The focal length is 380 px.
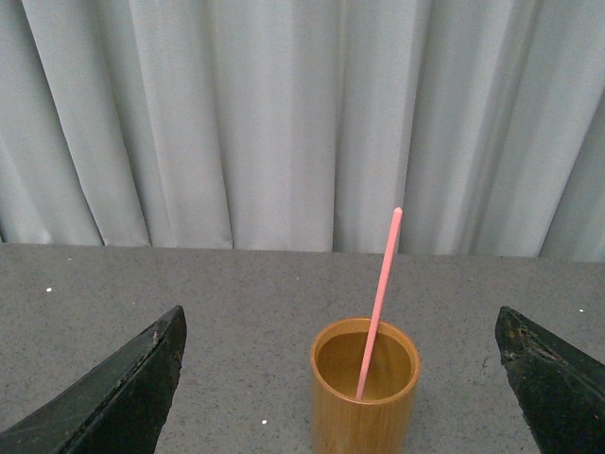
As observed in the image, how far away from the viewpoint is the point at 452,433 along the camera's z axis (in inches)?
14.30

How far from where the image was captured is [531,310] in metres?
0.514

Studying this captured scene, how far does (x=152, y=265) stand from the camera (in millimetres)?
601

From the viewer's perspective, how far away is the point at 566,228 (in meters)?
0.632

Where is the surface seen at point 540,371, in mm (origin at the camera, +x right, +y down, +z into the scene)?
(53, 31, 83)

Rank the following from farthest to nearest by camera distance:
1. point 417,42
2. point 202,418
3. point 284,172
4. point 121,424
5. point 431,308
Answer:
point 284,172
point 431,308
point 417,42
point 202,418
point 121,424

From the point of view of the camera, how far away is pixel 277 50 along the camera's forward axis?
484 millimetres

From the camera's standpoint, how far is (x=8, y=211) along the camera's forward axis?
0.644 m

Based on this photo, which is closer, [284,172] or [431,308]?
[431,308]

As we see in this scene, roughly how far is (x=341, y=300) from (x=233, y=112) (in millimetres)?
312

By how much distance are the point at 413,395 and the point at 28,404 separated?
392 mm

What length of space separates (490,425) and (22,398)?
48.6 centimetres

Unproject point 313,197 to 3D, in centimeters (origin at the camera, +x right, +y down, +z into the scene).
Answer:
(1.6, -5.4, 59.0)

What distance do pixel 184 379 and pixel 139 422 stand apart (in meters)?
0.375

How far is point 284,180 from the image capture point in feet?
1.891

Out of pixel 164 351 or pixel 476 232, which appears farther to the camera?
pixel 476 232

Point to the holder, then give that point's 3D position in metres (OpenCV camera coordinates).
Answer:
(370,390), at (0.062, 0.146, 0.345)

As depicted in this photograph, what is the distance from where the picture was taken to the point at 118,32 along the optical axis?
0.499 meters
